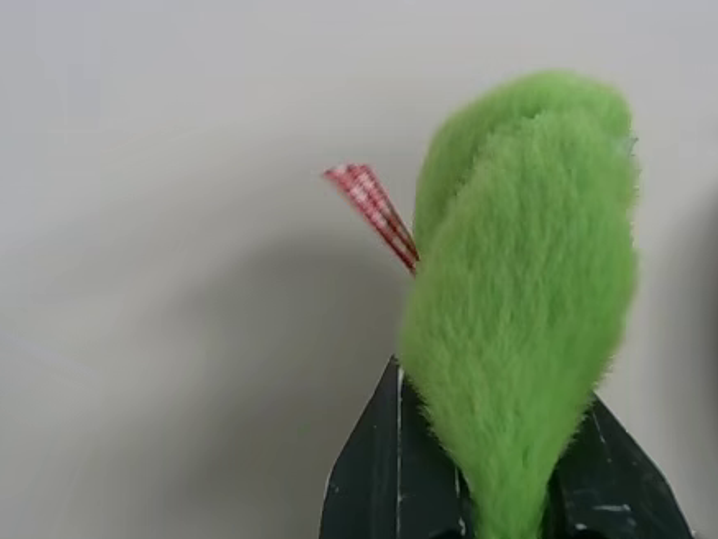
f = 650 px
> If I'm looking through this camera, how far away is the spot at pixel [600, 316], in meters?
Maybe 0.063 m.
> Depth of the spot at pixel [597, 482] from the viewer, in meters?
Around 0.060 m.
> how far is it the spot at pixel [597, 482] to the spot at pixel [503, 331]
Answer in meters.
The distance is about 0.017 m.
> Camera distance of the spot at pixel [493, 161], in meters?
Estimated at 0.069 m.
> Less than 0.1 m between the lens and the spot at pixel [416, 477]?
yes
